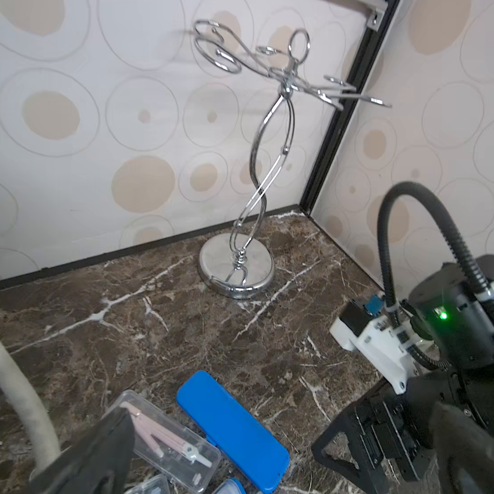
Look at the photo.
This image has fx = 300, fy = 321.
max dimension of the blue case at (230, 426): 15.7 cm
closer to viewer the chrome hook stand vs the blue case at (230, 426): the blue case
